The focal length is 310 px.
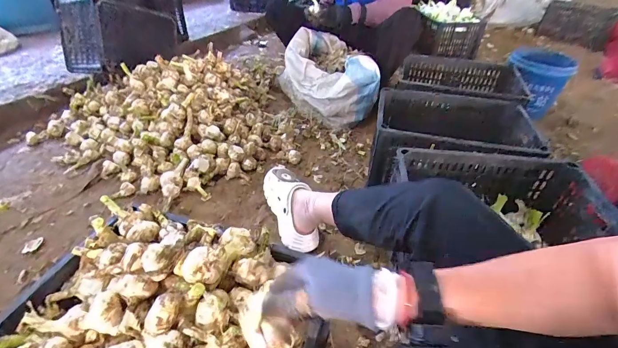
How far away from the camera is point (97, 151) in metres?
1.149

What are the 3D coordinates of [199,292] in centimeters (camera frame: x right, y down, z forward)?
(-15.2, 16.3, 43.2)

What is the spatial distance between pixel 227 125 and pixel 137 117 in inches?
14.43

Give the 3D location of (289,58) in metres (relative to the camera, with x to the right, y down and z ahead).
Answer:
(-0.090, -0.525, 1.424)

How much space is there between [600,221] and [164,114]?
50.20 inches

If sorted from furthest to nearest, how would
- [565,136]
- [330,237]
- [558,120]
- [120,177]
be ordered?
[558,120]
[565,136]
[120,177]
[330,237]

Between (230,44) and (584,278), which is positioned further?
(230,44)

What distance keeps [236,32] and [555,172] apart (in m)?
2.400

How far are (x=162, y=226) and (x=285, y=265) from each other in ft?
0.807

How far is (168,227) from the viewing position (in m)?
0.566

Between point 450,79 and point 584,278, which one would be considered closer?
point 584,278

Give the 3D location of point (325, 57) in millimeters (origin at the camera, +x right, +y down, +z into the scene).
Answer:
(77, -538, 1442)

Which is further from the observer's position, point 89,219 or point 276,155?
point 276,155

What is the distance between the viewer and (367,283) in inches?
12.54

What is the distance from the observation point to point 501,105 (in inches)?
44.06

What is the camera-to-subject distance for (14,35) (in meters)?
2.047

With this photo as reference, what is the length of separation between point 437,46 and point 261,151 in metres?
1.462

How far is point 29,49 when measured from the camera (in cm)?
201.7

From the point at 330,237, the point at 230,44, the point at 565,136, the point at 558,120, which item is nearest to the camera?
the point at 330,237

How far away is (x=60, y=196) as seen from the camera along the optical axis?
98.1 cm

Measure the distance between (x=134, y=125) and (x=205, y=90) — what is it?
0.995ft

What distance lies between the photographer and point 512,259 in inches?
12.90

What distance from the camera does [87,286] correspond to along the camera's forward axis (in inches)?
19.23
